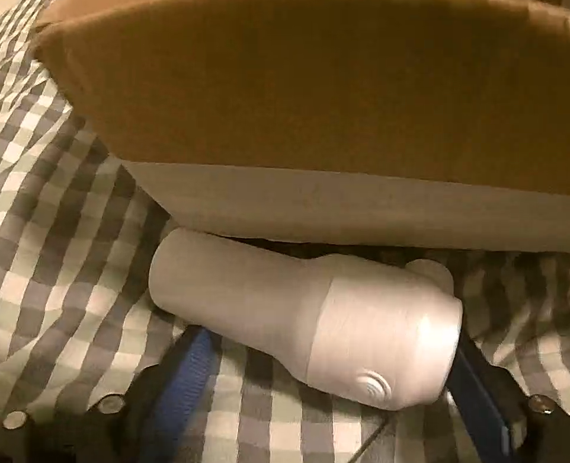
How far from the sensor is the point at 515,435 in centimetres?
5.7

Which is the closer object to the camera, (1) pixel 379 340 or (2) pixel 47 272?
(1) pixel 379 340

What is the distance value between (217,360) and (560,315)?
118 millimetres

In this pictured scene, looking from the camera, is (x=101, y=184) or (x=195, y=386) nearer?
(x=195, y=386)

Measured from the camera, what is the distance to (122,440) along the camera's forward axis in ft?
0.210

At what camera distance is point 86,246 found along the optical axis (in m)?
0.116

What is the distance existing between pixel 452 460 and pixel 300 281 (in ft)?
0.224

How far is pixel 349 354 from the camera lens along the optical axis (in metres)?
0.076

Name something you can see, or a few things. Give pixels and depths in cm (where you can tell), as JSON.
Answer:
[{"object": "cardboard box", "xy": [397, 95]}, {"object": "white hair dryer", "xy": [316, 322], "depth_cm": 7.8}]

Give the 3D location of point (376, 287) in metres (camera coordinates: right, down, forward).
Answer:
(0.020, 0.013, 0.080)

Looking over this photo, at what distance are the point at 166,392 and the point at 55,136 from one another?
0.124 metres

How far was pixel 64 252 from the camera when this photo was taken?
0.112m

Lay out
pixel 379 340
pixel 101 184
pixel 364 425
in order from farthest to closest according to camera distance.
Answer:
pixel 101 184 > pixel 364 425 > pixel 379 340

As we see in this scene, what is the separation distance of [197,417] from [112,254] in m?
0.062

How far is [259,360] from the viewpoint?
4.28 inches

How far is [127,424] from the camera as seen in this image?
0.067 metres

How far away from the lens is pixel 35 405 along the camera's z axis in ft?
0.250

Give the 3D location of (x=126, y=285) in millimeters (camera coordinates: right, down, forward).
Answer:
(-55, 18, 116)
